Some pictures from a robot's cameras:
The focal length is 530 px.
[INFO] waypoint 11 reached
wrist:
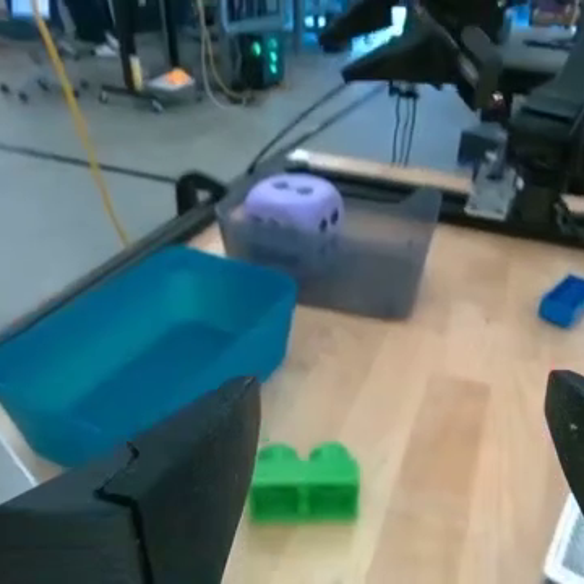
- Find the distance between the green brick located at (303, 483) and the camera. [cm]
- Estimated at 29.0 centimeters.
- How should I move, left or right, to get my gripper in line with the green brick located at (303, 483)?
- Left, no doubt.
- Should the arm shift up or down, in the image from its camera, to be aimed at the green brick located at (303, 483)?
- Go down to aim at the green brick located at (303, 483).
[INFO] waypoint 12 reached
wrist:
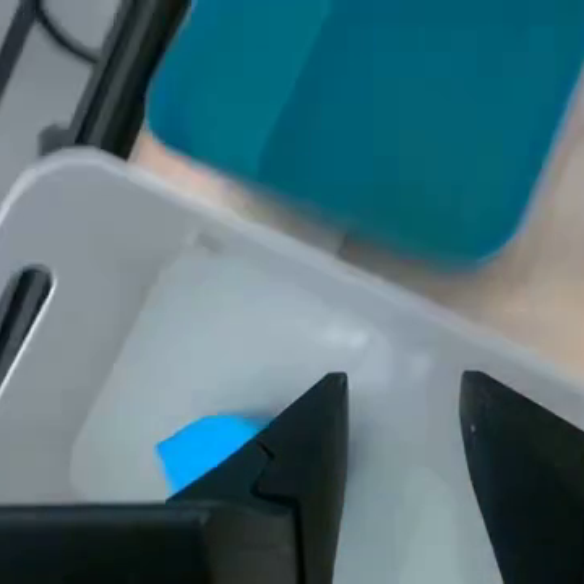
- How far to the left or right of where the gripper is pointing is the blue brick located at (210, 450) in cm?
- Close to 6.0 centimeters to the left.
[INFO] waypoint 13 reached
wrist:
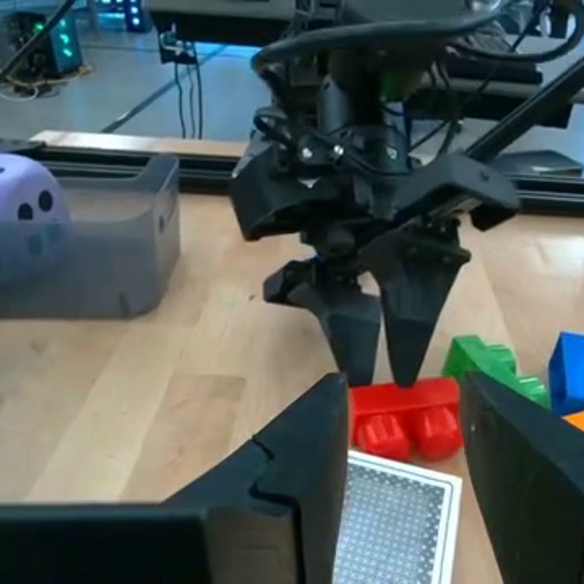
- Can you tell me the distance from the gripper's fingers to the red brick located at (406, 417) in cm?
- 18.4 centimeters away.
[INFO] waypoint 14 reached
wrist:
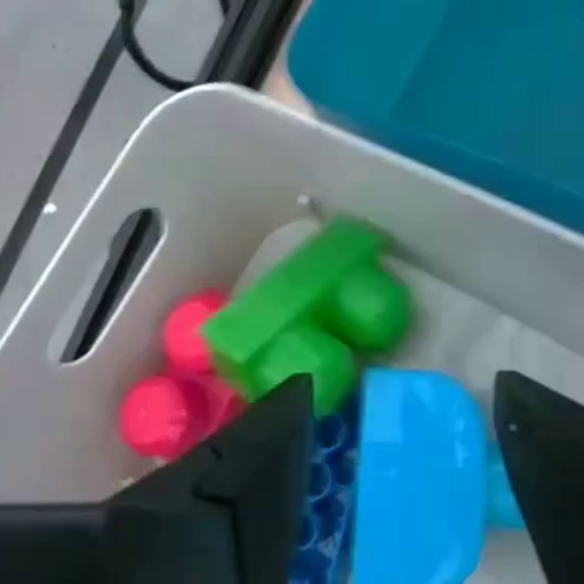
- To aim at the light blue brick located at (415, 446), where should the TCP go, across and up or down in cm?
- Roughly 0.7 centimeters to the right and 3.1 centimeters down.
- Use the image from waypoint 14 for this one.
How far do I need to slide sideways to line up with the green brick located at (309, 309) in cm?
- I'd say 2.3 centimeters to the left.
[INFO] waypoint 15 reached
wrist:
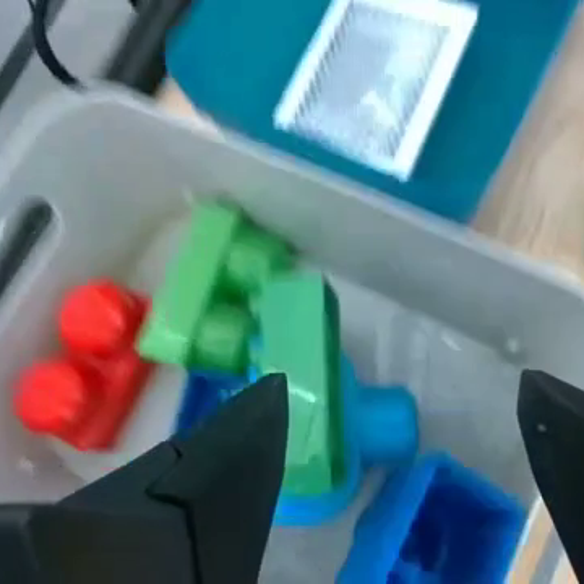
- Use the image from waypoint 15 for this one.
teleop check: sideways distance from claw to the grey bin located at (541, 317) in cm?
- I'd say 4.7 centimeters to the right.
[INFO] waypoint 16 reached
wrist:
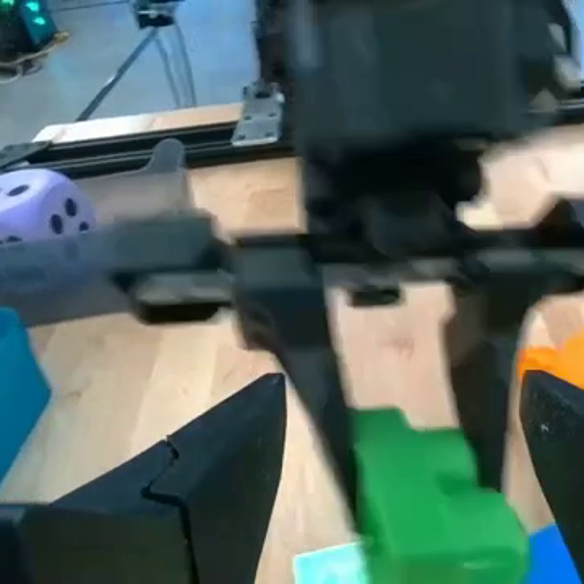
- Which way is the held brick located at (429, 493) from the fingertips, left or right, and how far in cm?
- 0.9 centimeters to the right, approximately.
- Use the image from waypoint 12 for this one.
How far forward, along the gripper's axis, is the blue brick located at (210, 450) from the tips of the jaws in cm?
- 5.8 centimeters.
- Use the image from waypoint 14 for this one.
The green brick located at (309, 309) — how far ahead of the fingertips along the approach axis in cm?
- That'd be 5.2 centimeters.
